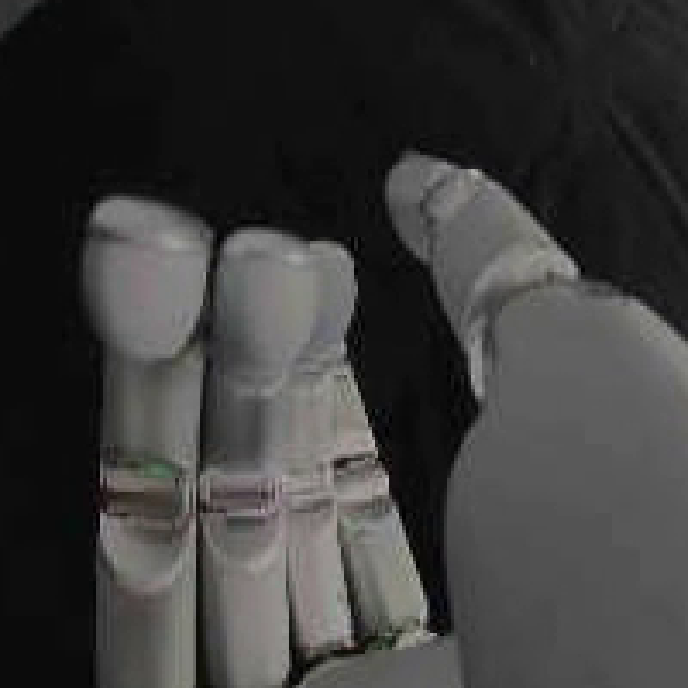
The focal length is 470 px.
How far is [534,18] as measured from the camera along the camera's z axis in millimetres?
800

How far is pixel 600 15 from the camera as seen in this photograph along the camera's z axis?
2.909 feet

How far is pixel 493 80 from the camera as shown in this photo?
0.736m

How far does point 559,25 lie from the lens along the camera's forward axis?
82.3cm

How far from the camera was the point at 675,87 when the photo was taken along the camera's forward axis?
963 millimetres
